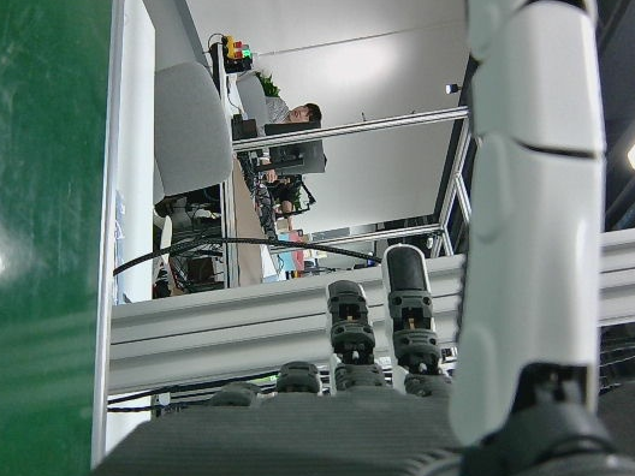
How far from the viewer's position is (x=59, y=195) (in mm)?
244

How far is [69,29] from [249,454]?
0.27 meters

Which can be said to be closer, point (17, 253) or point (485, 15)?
point (485, 15)

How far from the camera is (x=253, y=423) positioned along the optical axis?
8.2cm

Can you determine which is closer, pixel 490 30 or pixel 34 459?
pixel 490 30

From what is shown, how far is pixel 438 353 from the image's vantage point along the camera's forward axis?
21.3 cm

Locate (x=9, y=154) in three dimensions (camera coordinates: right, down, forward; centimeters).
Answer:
(-11.6, -3.2, 20.7)

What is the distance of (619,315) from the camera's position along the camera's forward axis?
41.4cm

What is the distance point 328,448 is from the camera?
0.08m

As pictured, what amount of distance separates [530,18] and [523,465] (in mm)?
54

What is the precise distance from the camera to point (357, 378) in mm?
218

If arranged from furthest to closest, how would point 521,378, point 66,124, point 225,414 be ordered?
point 66,124
point 225,414
point 521,378

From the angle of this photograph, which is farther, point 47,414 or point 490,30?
point 47,414

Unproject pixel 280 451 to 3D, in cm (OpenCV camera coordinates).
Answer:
(-0.5, 2.9, 7.6)

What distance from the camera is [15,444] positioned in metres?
0.20

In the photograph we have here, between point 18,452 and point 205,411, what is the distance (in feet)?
0.50

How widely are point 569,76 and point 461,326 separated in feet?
0.11

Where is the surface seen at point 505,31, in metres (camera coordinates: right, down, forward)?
(0.024, -0.027, 0.073)

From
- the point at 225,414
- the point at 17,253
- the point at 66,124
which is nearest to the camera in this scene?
the point at 225,414

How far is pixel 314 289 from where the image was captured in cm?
44.1

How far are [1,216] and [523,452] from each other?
0.20 meters

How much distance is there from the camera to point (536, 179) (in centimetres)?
6.7
